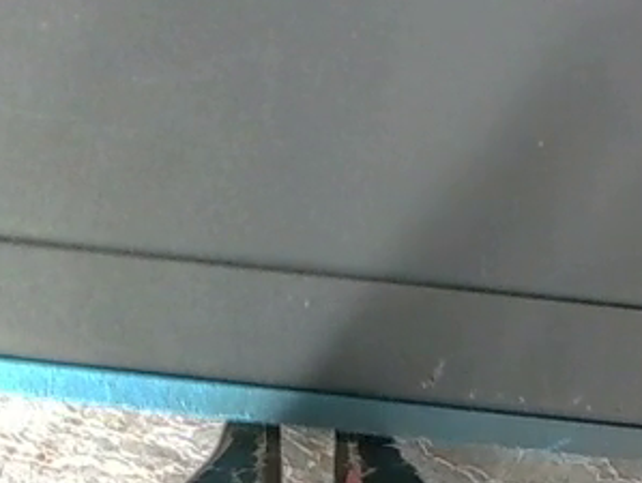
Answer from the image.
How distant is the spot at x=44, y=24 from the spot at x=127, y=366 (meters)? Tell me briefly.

Close to 0.045m.

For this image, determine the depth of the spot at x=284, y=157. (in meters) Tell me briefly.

Somewhere near 0.108m.

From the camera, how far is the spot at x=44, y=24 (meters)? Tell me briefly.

Estimated at 0.107m.

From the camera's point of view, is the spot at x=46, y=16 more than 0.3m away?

no

